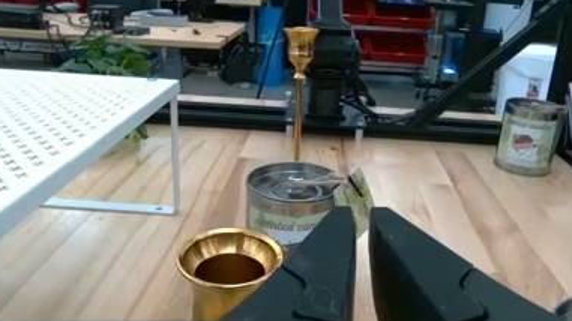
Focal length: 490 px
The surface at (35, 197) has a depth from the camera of 0.25 meters.
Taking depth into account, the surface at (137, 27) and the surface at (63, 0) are 1.39 meters apart.
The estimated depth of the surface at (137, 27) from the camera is 2.25 meters.
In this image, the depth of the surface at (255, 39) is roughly 4.46 meters.
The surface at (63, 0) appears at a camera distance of 3.30 meters.
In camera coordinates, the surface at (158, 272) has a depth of 0.42 meters.
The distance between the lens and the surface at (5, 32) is 2.04 meters.
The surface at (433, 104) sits 0.74 meters from the camera.
